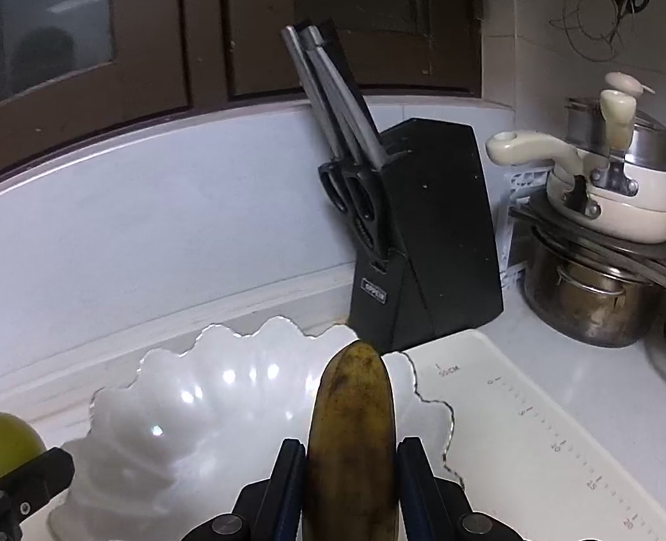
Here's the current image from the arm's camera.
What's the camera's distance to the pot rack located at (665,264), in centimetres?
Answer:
From where the picture was taken, the pot rack located at (665,264) is about 31.0cm away.
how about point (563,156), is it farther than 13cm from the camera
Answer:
yes
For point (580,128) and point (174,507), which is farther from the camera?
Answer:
As for point (580,128) and point (174,507), the farther away is point (580,128).
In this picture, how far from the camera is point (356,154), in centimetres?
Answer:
The range from the camera to point (356,154) is 32.1cm.
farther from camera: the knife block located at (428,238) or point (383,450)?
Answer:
Comparing point (383,450) and the knife block located at (428,238), the more distant object is the knife block located at (428,238).
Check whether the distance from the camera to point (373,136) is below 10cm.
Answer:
no
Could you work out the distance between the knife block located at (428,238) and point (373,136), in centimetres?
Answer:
The actual distance between the knife block located at (428,238) and point (373,136) is close to 10.7cm.
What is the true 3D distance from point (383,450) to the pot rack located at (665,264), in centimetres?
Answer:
distance from point (383,450) to the pot rack located at (665,264) is roughly 39.9cm
